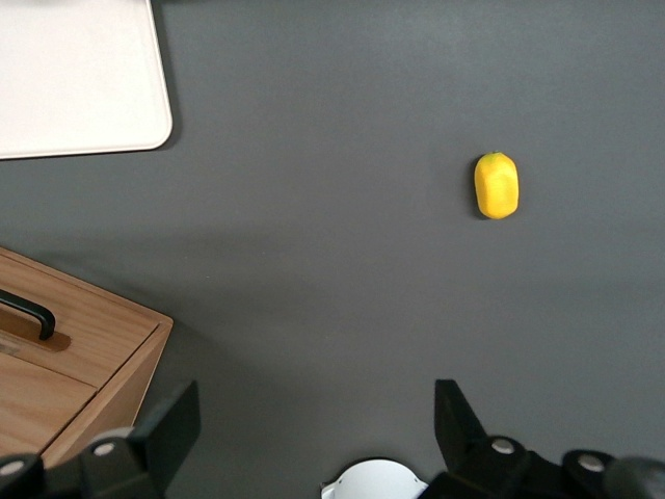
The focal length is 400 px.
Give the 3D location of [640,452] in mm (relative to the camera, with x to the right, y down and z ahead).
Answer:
(506, 339, 663)

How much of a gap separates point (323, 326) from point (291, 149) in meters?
0.25

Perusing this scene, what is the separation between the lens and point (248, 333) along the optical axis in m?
0.58

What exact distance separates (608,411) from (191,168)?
0.73 meters

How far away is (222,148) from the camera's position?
1.631ft

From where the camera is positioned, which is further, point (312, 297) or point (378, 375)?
point (378, 375)

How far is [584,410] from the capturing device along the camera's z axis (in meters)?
0.63

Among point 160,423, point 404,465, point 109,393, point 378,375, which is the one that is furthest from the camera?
point 404,465

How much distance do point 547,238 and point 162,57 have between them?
1.758 feet

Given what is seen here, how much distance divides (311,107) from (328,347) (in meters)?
0.34

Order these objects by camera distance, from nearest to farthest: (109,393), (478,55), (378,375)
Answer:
(109,393)
(478,55)
(378,375)

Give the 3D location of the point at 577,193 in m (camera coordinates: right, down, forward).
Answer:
(0.313, -0.073, 0.519)

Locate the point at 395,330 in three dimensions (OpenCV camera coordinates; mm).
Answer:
(84, 117, 583)

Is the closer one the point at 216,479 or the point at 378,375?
the point at 378,375

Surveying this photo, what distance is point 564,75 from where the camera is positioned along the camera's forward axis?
0.47 meters

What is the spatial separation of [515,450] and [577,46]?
524 mm

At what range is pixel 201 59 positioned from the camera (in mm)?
464

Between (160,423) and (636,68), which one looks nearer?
(160,423)

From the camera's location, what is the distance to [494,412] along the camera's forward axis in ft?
2.08

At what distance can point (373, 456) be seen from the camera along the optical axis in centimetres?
66.1

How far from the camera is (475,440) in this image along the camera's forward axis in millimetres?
103

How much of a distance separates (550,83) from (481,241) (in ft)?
0.68

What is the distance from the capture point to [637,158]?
50.5 cm
